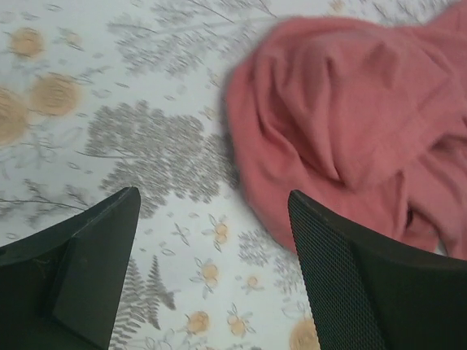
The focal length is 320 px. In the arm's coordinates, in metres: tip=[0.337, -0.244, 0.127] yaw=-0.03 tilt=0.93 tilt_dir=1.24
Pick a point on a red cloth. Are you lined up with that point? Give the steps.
Red cloth: pixel (351, 113)
Spot straight below the gripper: (161, 179)
Gap right in the picture ≈ 0.144 m
Gap up in the picture ≈ 0.053 m
Picture right, in the arm's axes = (cos(yaw), sin(yaw)) = (cos(-0.03), sin(-0.03)) = (1.000, -0.030)
Picture up, in the arm's axes = (-sin(yaw), cos(yaw)) = (0.030, 1.000)
Move = gap right * picture right + gap up * picture up = 0.144 * (1.000, -0.030) + 0.053 * (0.030, 1.000) = (0.146, 0.049) m
Target = tip + move = (0.337, -0.244) + (0.146, 0.049) = (0.483, -0.195) m
Distance to move = sqrt(0.146^2 + 0.049^2) = 0.154 m
Lined up (within 0.02 m)? 0.154 >= 0.02, so no
